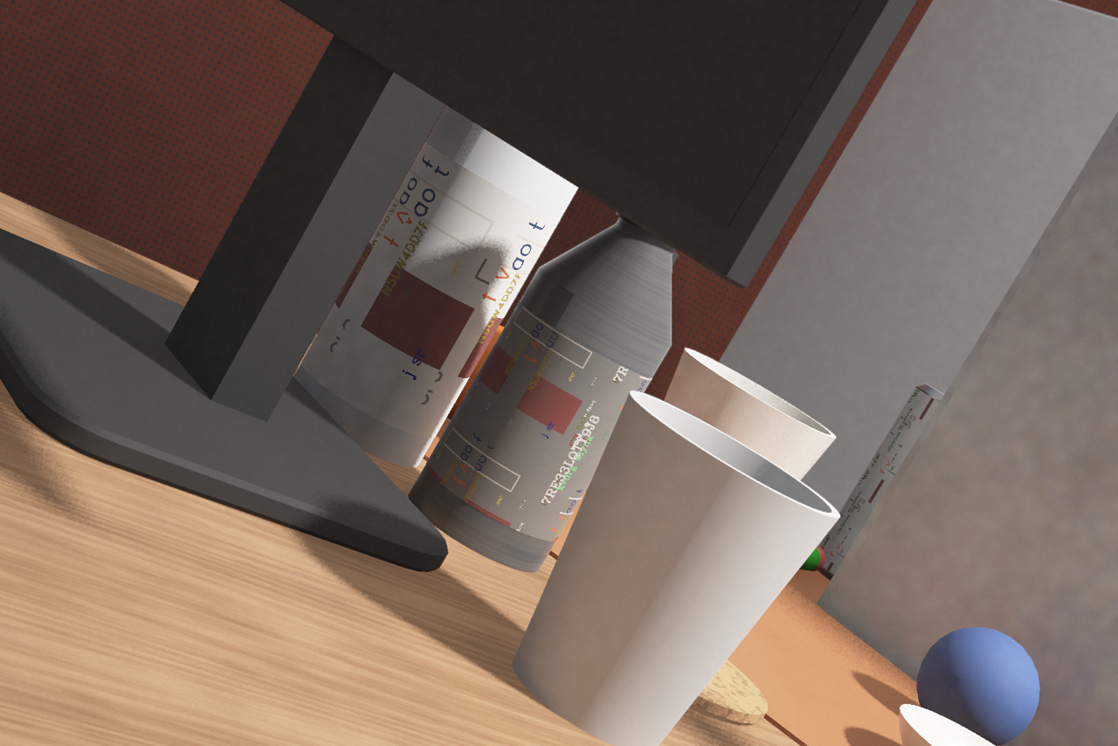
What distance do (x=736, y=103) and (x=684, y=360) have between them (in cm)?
45.8

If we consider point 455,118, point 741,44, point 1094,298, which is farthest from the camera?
point 1094,298

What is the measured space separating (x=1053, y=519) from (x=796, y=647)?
0.164 m

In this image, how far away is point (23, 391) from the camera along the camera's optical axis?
21.95 inches

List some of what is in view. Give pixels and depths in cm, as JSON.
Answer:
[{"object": "ball", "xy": [980, 683], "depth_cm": 82.5}]

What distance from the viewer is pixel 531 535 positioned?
71.0 cm

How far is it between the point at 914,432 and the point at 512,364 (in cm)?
46.2

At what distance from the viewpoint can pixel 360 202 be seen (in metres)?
0.656

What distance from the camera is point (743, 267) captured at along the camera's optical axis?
0.462 meters

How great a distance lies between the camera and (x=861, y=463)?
2.130 metres

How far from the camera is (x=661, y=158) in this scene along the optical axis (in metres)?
0.496

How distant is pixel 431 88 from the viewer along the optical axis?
60.0cm

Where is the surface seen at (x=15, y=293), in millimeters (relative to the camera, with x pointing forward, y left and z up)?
(649, 196, 29)

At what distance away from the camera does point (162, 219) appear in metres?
3.604

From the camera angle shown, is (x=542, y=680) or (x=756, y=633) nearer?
(x=542, y=680)

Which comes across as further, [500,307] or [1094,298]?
[1094,298]

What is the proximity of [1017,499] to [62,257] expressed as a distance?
0.499 m

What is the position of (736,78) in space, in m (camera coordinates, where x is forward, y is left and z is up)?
(0.484, -0.048, 0.079)
